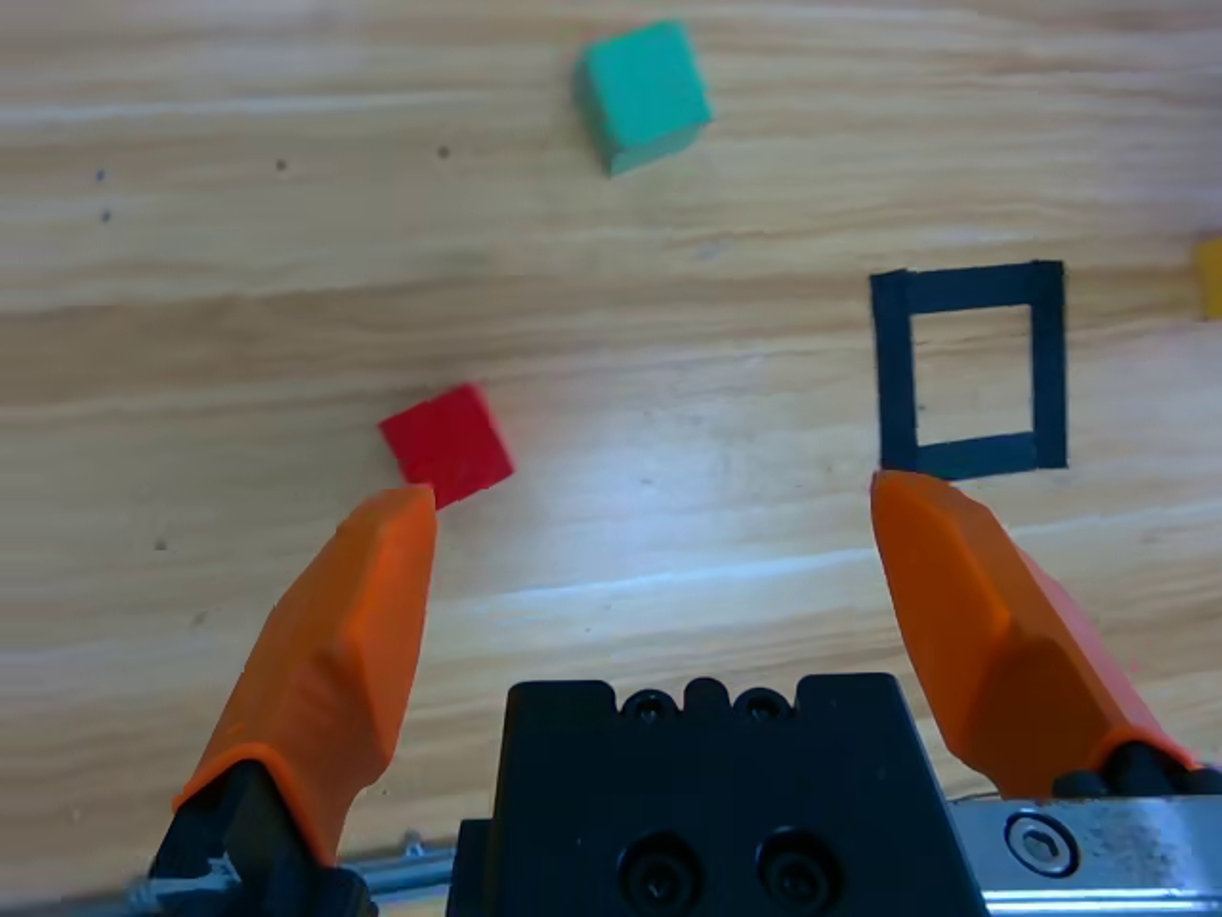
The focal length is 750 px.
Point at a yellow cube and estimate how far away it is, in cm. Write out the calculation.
Pixel: (1209, 277)
Edge pixels: (1206, 237), (1206, 319)
Size in the image = 319 - 237 = 82 px
True size ≈ 4.1 cm
Distance from the camera = focal length · true size / size in the image = 750 · 4.1 / 82 = 37.5 cm
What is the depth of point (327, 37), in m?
0.306
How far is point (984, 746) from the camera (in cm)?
10.3
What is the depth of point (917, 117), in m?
0.346
